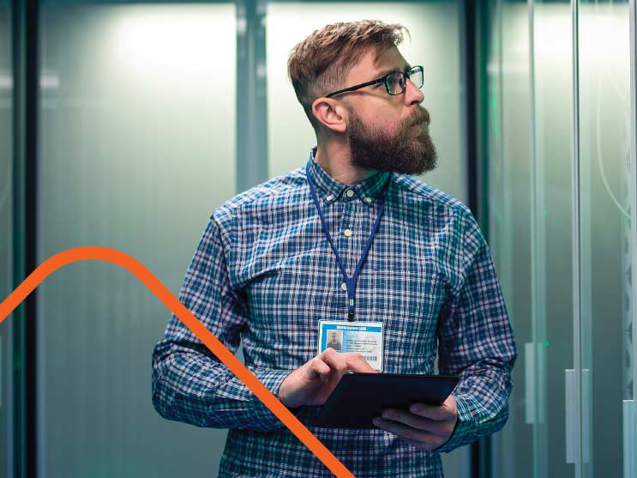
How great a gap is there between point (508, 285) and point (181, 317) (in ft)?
5.83

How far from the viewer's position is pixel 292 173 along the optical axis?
6.39ft

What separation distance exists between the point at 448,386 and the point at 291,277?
440mm

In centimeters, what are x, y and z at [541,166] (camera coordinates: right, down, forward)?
(65, -21, 272)

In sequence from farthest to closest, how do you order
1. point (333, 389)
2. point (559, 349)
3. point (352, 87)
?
point (559, 349) > point (352, 87) > point (333, 389)

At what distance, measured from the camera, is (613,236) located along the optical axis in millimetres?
2074

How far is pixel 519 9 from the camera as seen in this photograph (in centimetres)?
298

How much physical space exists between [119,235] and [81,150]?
360 mm

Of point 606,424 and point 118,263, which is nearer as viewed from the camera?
point 606,424

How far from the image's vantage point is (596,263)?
2.21m

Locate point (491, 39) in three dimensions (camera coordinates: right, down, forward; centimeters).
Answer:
(64, -74, 347)

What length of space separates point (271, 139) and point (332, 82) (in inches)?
70.9

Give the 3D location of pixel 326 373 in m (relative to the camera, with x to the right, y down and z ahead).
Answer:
(0.01, 0.22, 1.56)

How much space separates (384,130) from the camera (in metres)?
1.85

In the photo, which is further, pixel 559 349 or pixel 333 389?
pixel 559 349

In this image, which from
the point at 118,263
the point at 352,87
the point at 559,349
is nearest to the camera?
the point at 352,87

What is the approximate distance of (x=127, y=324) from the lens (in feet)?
12.3

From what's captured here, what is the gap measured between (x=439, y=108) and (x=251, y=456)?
2.19 metres

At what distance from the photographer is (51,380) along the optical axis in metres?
3.72

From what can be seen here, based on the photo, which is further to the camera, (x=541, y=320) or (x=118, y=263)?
(x=118, y=263)

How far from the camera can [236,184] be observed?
3.73 metres

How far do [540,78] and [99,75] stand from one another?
1.81 m

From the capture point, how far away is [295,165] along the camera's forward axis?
12.1 ft
